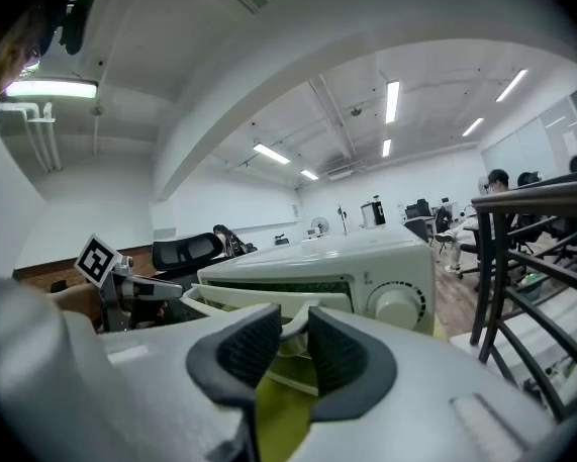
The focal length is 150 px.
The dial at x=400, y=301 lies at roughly 10 centimetres from the camera.
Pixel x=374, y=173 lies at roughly 512 centimetres from the camera.
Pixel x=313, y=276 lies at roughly 16 centimetres from the camera.
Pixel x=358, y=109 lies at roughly 215 centimetres from the camera.
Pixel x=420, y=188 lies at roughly 429 centimetres from the camera.
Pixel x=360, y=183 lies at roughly 537 centimetres from the camera.
